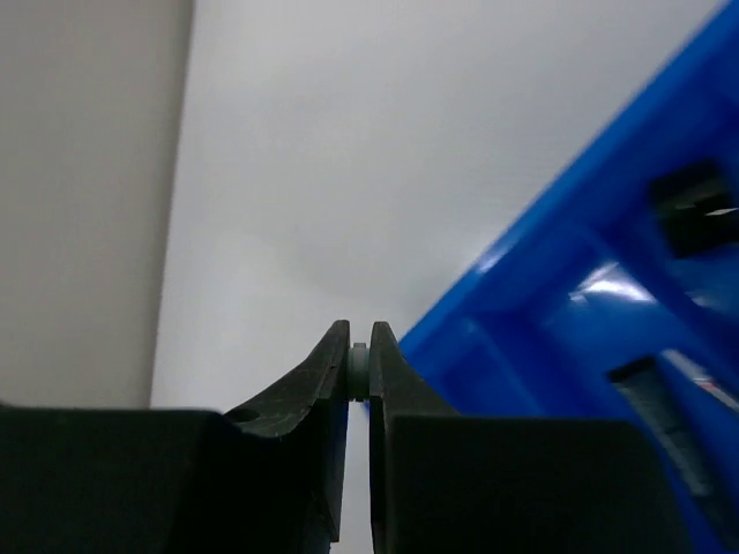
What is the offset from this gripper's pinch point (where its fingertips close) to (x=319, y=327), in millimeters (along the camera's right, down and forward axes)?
(-55, 35, 309)

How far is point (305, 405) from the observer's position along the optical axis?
0.080 metres

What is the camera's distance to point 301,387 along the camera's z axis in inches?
3.53

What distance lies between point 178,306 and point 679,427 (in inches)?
25.16

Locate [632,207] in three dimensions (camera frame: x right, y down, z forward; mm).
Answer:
(148, -39, 263)

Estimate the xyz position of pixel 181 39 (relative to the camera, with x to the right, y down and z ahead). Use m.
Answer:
(-0.307, -0.363, 0.696)

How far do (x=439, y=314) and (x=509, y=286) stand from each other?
47 millimetres

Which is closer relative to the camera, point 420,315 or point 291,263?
point 420,315

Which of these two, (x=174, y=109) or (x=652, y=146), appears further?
(x=174, y=109)

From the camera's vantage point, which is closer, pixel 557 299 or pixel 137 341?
pixel 557 299

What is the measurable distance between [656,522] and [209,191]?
0.660 metres

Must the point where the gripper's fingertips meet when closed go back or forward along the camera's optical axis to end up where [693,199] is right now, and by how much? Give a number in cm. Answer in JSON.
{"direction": "forward", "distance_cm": 6.0}

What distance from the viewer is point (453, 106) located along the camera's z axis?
1.174 feet

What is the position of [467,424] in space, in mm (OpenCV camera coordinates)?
(6, 11, 33)

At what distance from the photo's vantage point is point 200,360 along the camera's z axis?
2.051ft

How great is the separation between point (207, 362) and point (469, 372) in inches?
16.19

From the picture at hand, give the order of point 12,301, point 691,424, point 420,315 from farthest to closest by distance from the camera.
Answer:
point 12,301, point 420,315, point 691,424

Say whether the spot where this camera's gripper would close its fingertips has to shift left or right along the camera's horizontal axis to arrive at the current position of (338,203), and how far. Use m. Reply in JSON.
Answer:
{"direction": "left", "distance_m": 0.034}

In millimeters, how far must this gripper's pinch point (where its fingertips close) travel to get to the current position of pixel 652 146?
172

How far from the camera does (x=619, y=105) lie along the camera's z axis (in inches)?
10.83

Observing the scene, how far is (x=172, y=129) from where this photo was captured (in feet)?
2.330

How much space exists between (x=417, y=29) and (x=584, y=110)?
0.567 ft

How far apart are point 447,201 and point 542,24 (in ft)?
0.452

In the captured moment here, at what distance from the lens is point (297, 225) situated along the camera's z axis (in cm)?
48.8

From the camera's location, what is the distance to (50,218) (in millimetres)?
617

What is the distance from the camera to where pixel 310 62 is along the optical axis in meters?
0.484

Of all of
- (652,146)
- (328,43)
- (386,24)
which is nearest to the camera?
(652,146)
